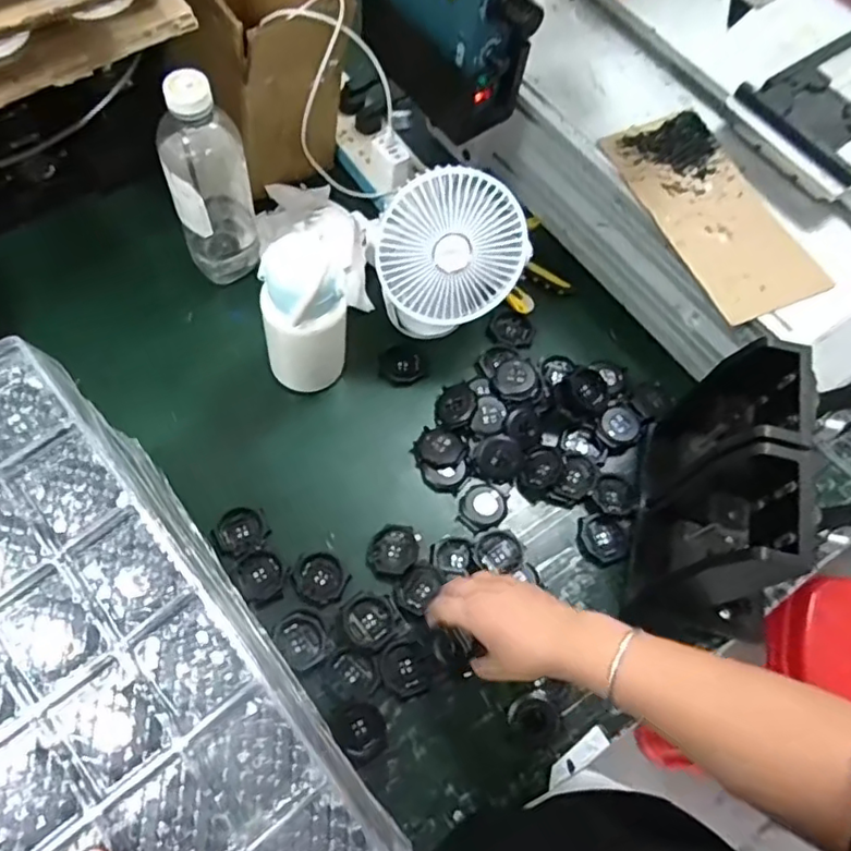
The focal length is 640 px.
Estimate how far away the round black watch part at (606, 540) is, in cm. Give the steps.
Edge pixels: (577, 540), (630, 540)
Real span: about 5.5 cm
Span in the image = 630 - 577 = 53 px
Distance = focal length * real span / span in the image = 640 * 5.5 / 53 = 66.4 cm
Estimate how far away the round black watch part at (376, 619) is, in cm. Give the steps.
Edge pixels: (347, 638), (394, 605)
Real span: about 5.5 cm
Span in the image = sqrt((394 - 347)^2 + (638 - 605)^2) = 57 px
Distance = focal length * real span / span in the image = 640 * 5.5 / 57 = 61.8 cm
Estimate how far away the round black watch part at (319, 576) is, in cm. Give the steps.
Edge pixels: (291, 577), (348, 577)
Real span: about 5.5 cm
Span in the image = 348 - 291 = 57 px
Distance = focal length * real span / span in the image = 640 * 5.5 / 57 = 61.8 cm
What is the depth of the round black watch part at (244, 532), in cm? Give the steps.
Edge pixels: (213, 541), (264, 519)
Real span: about 5.6 cm
Span in the image = sqrt((264 - 213)^2 + (541 - 519)^2) = 56 px
Distance = focal length * real span / span in the image = 640 * 5.6 / 56 = 64.0 cm
